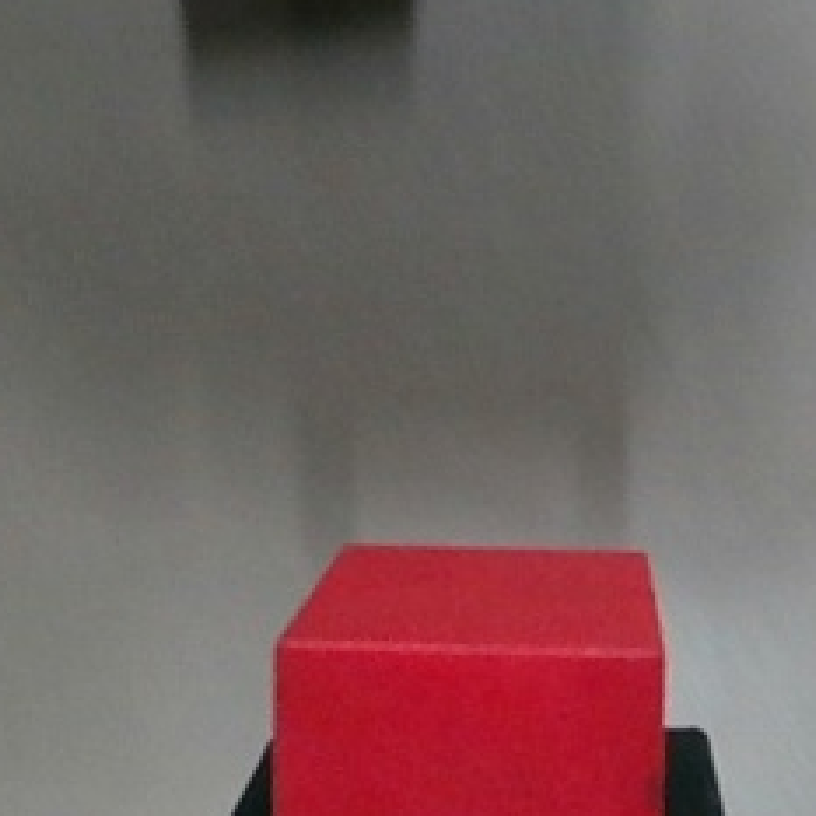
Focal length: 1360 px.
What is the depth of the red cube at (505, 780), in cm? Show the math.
Real size ≈ 3.4 cm
Edges: (274, 777), (663, 783)
Size in pixels = √((663 - 274)² + (783 - 777)²) = 389 px
Distance from the camera = focal length · real size / size in pixels = 1360 · 3.4 / 389 = 11.9 cm
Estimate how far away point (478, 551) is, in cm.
15.8
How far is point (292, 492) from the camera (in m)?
0.218
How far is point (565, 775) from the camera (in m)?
0.118
